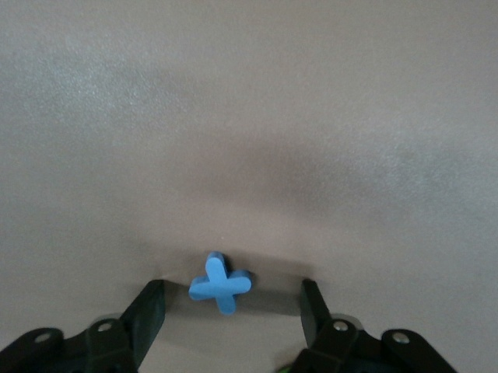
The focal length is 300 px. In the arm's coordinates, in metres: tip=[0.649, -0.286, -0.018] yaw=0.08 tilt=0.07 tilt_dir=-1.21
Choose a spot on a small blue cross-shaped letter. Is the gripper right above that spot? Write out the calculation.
Small blue cross-shaped letter: at (220, 285)
Where the gripper would land: (232, 303)
Offset right in the image ~ -0.003 m
Offset up in the image ~ 0.022 m
Image right, in the arm's axes = (cos(yaw), sin(yaw)) = (cos(0.08), sin(0.08)) = (0.997, 0.080)
Image up, in the arm's axes = (-sin(yaw), cos(yaw)) = (-0.080, 0.997)
Move = offset right * image right + offset up * image up = -0.003 * (0.997, 0.080) + 0.022 * (-0.080, 0.997) = (-0.005, 0.022) m
New position = tip + move = (0.649, -0.286) + (-0.005, 0.022) = (0.644, -0.264) m
Distance to move = sqrt((-0.005)**2 + 0.022**2) = 0.023 m
Lined up (within 0.02 m)? 0.023 >= 0.02, so no
